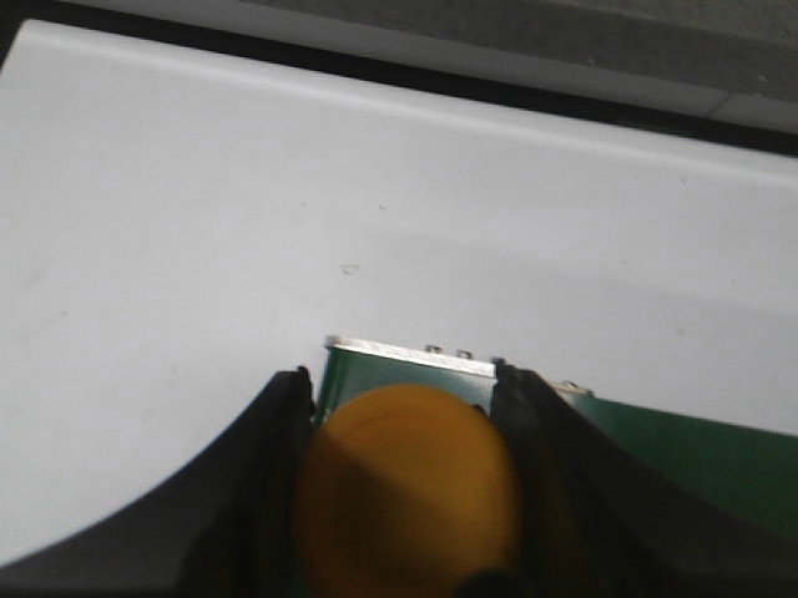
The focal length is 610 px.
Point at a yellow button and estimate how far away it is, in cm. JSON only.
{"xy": [408, 503], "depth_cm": 9.8}
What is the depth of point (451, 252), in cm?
33.6
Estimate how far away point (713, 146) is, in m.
0.358
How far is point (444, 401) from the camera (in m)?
0.106
